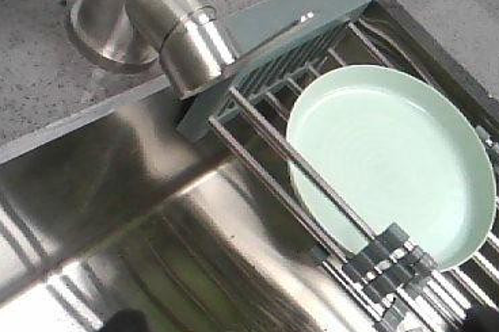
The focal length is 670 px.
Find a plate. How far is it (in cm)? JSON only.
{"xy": [392, 172], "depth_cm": 54.7}
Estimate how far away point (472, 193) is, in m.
0.562
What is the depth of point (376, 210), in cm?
52.1
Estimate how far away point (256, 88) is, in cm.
52.3
